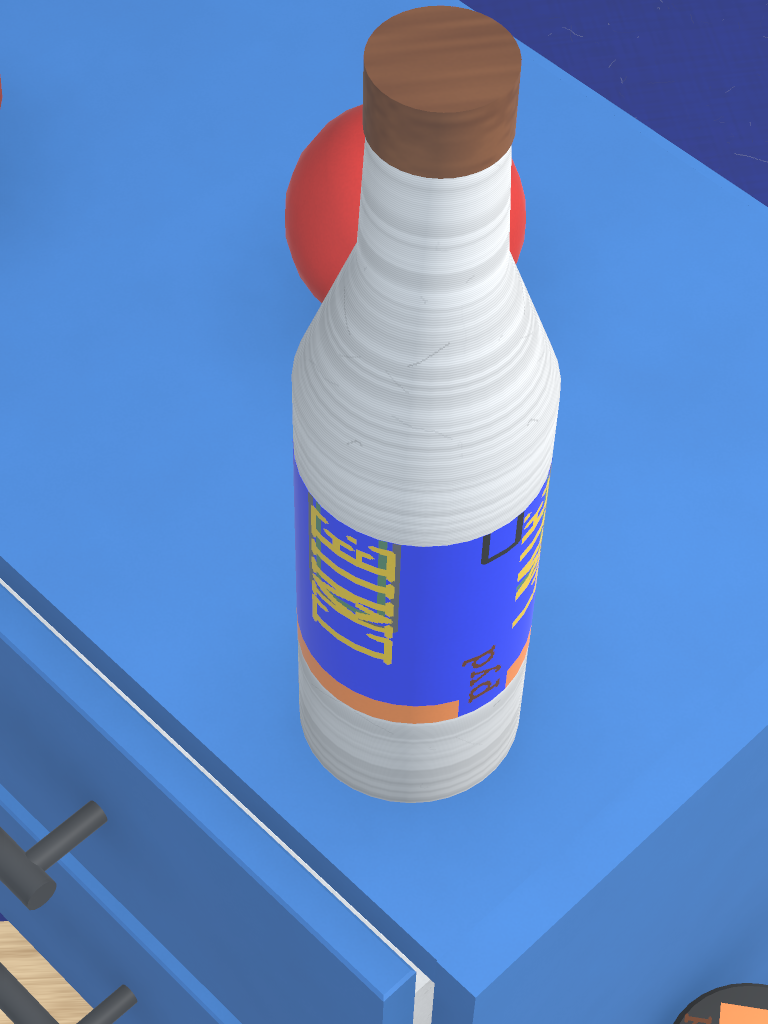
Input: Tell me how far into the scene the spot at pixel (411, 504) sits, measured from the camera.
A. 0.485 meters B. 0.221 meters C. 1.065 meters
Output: A
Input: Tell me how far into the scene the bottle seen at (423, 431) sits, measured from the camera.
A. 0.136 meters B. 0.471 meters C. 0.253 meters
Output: B
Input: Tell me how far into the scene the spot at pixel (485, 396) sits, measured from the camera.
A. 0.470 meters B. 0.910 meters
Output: A
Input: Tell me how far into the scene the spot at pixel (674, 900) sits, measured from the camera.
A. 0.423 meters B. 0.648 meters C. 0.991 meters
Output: B
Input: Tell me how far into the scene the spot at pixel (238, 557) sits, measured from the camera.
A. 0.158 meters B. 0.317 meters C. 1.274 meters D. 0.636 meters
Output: D
